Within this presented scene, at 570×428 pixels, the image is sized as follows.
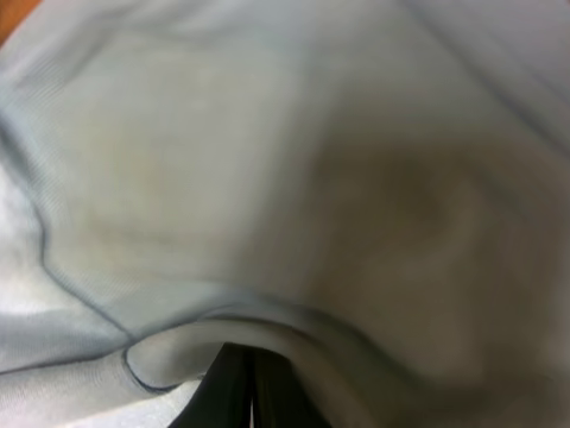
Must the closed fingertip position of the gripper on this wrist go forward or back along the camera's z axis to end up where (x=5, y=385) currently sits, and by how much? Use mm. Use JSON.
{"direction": "forward", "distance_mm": 19}

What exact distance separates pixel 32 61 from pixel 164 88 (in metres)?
0.039

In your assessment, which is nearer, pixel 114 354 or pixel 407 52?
pixel 407 52

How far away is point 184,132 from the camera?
0.095 m

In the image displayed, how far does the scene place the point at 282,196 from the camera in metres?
0.096

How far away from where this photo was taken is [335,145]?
0.092 meters

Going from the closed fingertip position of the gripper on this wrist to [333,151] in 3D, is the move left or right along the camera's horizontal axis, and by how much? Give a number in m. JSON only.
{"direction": "right", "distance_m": 0.020}

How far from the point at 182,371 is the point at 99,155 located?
0.206ft

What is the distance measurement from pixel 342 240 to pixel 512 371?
48 millimetres

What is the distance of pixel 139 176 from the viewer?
98 millimetres

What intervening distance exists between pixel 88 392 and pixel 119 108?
0.271 ft

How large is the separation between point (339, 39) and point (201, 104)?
3.5 cm

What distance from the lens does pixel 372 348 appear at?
0.316 ft

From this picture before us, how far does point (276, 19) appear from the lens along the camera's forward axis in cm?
8.5

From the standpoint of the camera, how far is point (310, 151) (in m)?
0.093

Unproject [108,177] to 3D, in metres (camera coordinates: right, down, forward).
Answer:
(-0.047, -0.010, 0.099)

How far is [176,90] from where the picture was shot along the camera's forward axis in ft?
0.304

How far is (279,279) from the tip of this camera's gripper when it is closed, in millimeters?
20

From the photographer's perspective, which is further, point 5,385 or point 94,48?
point 5,385

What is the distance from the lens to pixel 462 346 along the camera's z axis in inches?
3.63

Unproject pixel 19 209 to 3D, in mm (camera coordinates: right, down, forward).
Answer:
(-76, -1, 103)

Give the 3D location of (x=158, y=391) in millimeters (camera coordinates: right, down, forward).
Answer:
(-36, 50, 106)

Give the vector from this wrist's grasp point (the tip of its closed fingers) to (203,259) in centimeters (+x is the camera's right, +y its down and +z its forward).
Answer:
(-1.3, -2.2, 0.5)

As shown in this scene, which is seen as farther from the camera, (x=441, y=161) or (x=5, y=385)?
(x=5, y=385)

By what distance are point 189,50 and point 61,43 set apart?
0.035 metres
